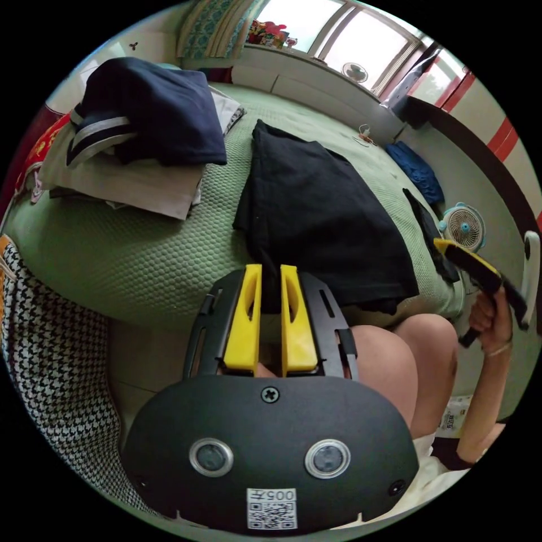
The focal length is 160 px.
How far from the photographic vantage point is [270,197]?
217 mm

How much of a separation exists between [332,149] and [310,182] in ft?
0.972

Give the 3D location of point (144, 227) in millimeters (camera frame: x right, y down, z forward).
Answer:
(-159, -59, 150)

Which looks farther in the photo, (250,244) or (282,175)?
(282,175)

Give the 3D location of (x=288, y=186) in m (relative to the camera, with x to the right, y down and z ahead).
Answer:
(0.024, -0.144, 0.232)

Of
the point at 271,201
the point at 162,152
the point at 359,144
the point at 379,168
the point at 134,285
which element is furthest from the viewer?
the point at 359,144

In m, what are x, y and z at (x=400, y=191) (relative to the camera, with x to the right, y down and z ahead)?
(0.559, -0.370, 0.496)

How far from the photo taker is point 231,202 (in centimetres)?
21.0

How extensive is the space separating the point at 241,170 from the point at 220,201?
0.272 feet

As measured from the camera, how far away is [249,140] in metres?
0.264

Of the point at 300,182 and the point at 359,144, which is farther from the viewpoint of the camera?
the point at 359,144

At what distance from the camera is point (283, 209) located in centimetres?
21.4

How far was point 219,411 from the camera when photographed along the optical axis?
0.132 feet

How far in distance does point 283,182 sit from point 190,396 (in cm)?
27.8

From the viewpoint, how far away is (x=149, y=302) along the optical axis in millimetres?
151

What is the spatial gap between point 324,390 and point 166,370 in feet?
2.199

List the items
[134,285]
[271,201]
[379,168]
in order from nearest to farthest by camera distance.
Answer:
[134,285], [271,201], [379,168]

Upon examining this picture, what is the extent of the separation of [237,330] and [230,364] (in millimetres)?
18

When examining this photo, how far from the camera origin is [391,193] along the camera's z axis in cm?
41.3

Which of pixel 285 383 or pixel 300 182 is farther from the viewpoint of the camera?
pixel 300 182

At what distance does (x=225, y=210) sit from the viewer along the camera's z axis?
0.669ft

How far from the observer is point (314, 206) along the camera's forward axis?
0.224 metres

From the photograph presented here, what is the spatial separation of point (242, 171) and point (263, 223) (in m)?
0.122
